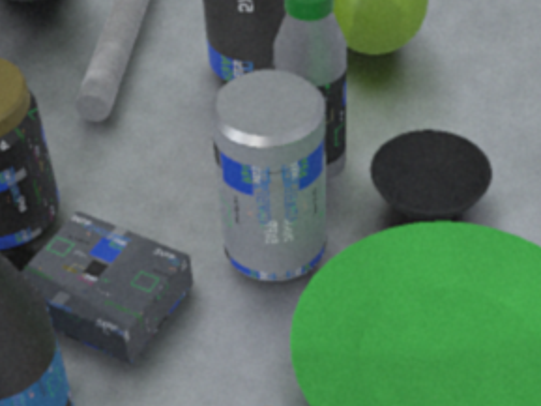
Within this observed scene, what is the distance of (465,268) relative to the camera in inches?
29.34

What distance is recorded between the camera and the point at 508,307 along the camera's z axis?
2.390 feet

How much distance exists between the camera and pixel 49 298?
0.717m

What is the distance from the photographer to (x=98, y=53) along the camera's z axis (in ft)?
2.908

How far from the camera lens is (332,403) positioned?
670 millimetres

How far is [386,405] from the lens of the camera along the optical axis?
68.2 centimetres

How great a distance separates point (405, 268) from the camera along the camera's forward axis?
2.448ft
